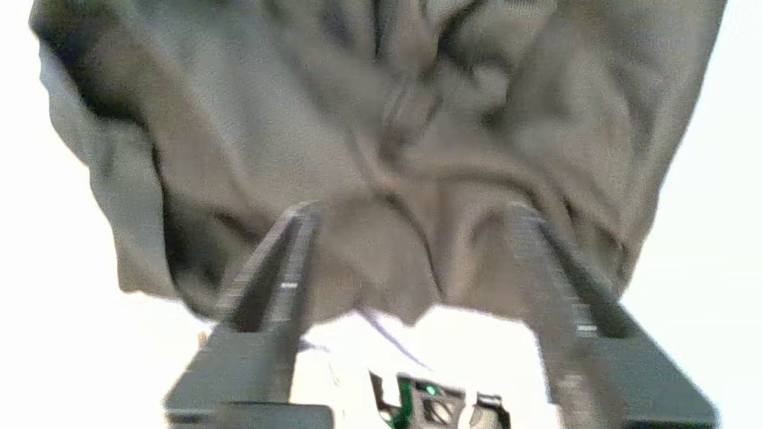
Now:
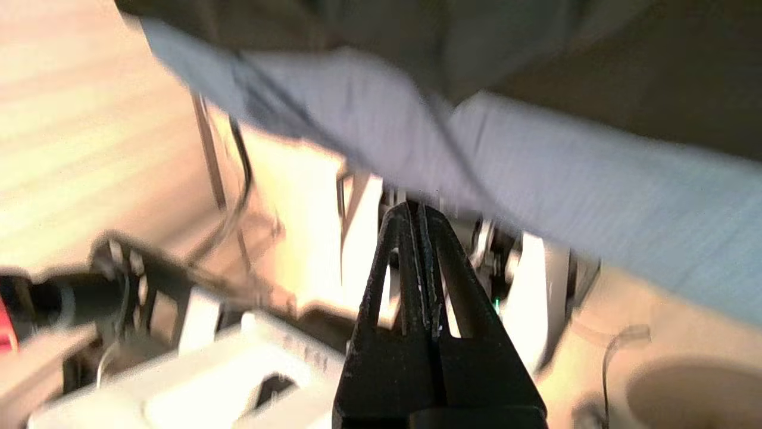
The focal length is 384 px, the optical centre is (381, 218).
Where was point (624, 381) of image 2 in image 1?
out of view
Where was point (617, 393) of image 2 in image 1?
out of view
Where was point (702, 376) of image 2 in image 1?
out of view
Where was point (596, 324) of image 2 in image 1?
out of view
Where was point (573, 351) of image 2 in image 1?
out of view
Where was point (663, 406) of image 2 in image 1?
out of view
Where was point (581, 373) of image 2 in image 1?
out of view
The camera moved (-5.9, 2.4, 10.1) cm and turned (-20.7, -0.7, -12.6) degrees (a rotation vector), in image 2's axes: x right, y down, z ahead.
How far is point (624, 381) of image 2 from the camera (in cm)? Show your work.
Same point in image 1: out of view, so can't triangulate
Estimated depth ≈ 103.5 cm
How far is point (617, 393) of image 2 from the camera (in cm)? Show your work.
Same point in image 1: out of view, so can't triangulate
Estimated depth ≈ 106.5 cm
